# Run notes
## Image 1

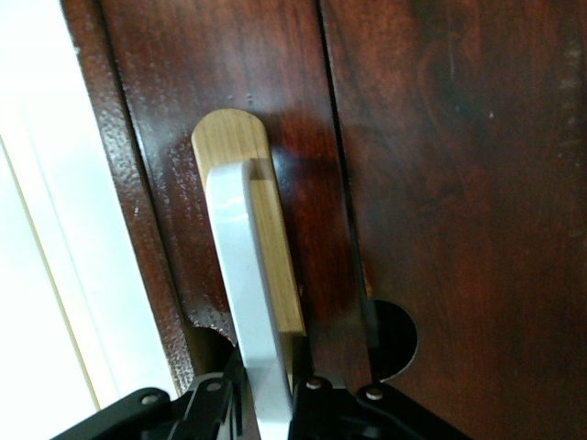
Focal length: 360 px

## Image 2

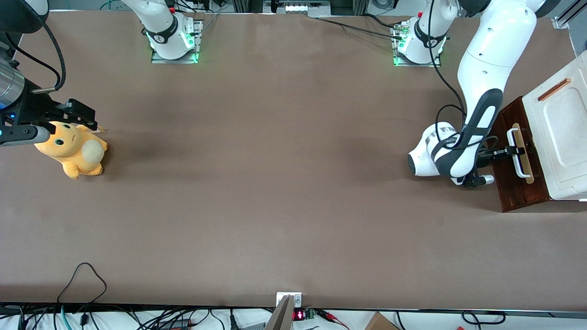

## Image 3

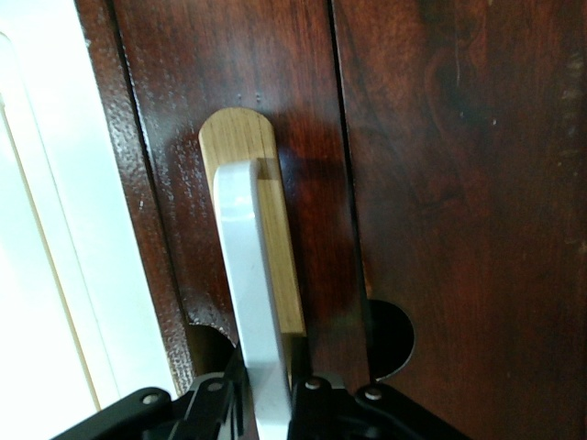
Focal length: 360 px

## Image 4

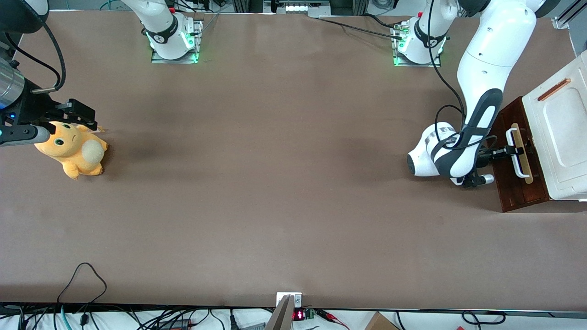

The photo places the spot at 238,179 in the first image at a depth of 120 mm.
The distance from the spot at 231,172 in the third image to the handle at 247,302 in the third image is 46 mm.
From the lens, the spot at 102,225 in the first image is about 154 mm away.
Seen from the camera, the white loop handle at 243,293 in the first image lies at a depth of 123 mm.
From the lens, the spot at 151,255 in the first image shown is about 156 mm away.
